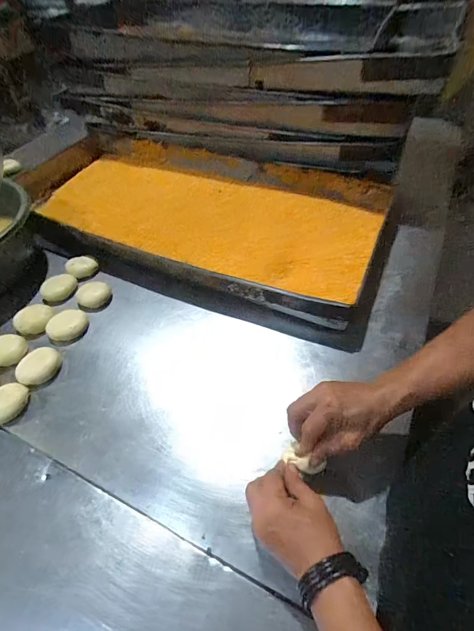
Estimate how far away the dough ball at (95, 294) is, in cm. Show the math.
Endpoints: (75, 296), (112, 296)
Real span ≈ 6.6 cm
Apparent span = 112 - 75 = 37 px
Focal length ≈ 340 px
Depth = focal length × real span / apparent span = 340 × 6.6 / 37 = 60.6 cm
